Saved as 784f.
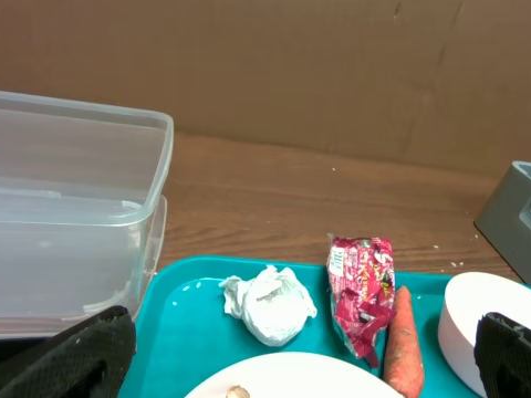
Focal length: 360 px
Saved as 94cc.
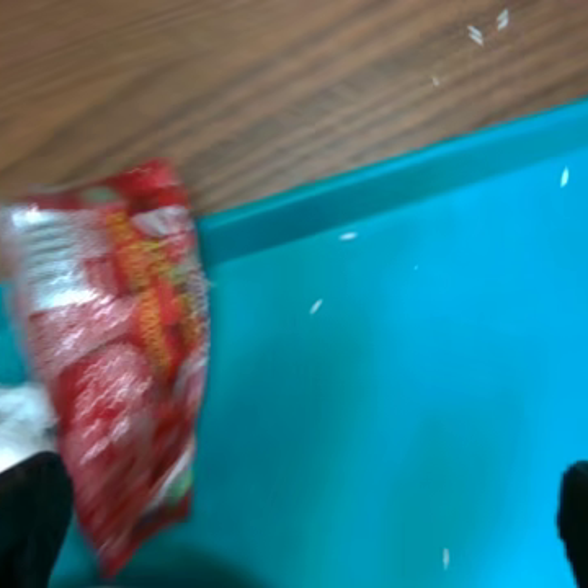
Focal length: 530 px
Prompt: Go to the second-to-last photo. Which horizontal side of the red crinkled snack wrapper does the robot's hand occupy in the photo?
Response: Left

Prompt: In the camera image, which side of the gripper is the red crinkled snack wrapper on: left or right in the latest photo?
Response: Left

